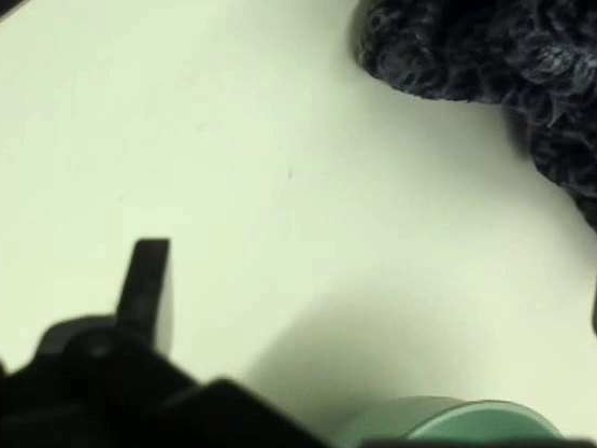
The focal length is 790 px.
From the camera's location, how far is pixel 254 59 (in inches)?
16.04

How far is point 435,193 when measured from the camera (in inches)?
19.00

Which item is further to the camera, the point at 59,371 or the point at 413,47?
the point at 413,47

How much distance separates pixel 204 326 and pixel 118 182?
94mm

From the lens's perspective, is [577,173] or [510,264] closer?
[577,173]

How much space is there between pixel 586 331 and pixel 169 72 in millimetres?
351

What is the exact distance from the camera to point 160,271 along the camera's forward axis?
0.456 ft

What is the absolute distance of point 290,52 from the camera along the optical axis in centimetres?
41.6

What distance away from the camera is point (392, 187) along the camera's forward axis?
18.35 inches

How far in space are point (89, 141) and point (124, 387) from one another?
0.286 metres

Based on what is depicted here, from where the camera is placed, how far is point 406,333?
19.41 inches

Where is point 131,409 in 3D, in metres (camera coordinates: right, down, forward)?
(-0.021, 0.023, 0.099)

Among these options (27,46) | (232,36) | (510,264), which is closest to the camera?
(27,46)

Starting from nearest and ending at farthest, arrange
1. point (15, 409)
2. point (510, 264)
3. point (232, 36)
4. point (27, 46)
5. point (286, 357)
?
point (15, 409) → point (27, 46) → point (232, 36) → point (286, 357) → point (510, 264)

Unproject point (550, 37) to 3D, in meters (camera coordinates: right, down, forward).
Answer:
(0.108, -0.081, 0.346)

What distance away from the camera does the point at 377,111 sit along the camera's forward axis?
1.477ft

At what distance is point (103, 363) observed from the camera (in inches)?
4.35

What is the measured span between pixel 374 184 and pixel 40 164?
0.191 meters

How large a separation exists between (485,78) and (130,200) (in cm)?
18.7

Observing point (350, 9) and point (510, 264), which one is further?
point (510, 264)

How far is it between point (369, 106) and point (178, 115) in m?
0.115

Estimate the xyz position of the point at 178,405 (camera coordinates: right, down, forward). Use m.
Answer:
(-0.015, 0.022, 0.095)

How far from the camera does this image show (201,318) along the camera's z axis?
42.3 centimetres
